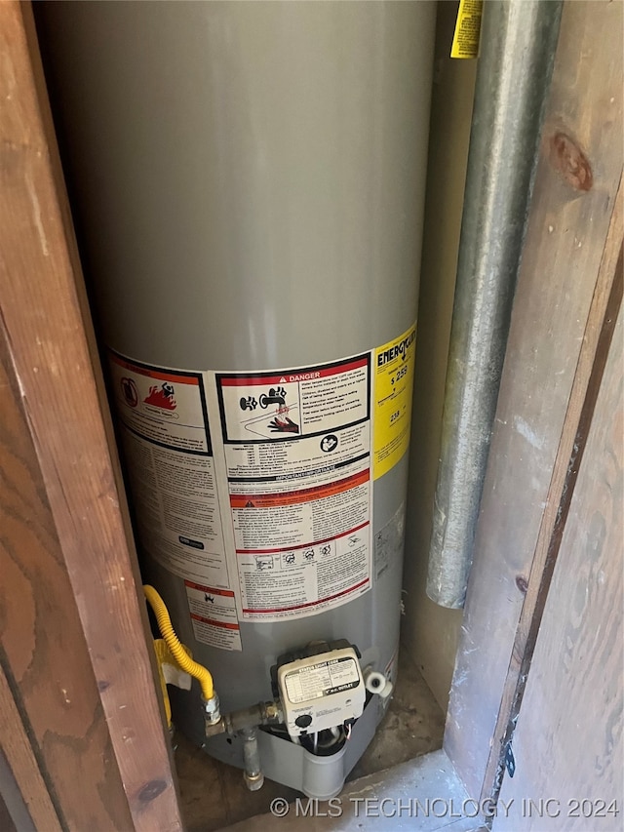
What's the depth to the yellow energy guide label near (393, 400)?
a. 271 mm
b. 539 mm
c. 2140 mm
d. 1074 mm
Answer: d
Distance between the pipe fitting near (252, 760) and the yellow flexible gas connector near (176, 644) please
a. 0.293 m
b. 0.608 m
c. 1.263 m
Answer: a
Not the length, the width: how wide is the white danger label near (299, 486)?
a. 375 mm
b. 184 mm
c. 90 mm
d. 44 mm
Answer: b
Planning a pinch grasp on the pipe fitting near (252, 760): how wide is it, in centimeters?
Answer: 2.3 cm.
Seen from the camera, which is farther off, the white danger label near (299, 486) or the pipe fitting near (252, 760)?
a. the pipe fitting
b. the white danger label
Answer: a
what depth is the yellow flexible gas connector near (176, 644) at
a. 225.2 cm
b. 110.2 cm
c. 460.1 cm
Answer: b
